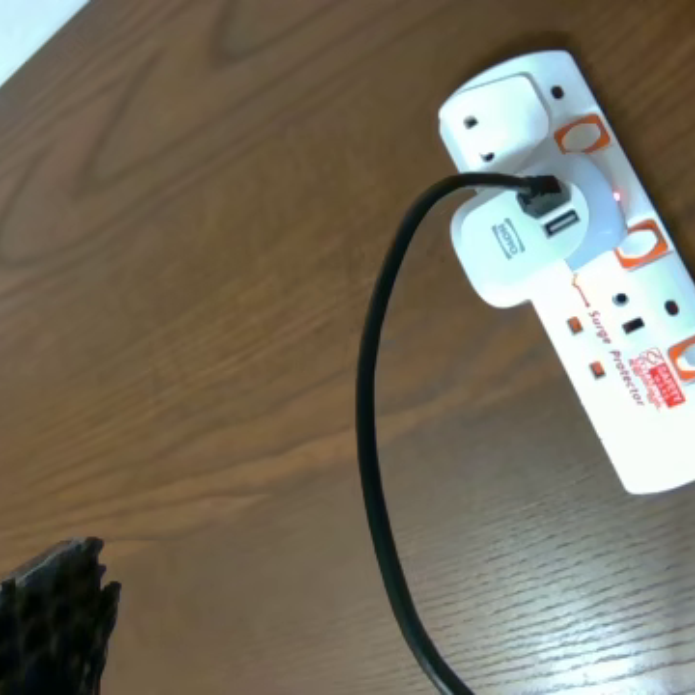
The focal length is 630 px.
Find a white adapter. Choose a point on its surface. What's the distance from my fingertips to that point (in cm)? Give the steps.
Where the fingertips would meet: at (388, 574), depth ≈ 9.5 cm
White adapter: at (595, 269), depth ≈ 27.6 cm
Forward = object depth - fingertip depth = 27.6 - 9.5 = 18.1 cm
Right of the fingertips ≈ 9.1 cm
Down from the fingertips ≈ -6.8 cm
Distance = sqrt(forward^2 + right^2 + down^2) = sqrt(18.1^2 + 9.1^2 + (-6.8)^2) = 21.4 cm
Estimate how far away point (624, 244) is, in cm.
27.2
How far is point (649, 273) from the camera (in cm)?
27.0
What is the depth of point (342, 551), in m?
0.365
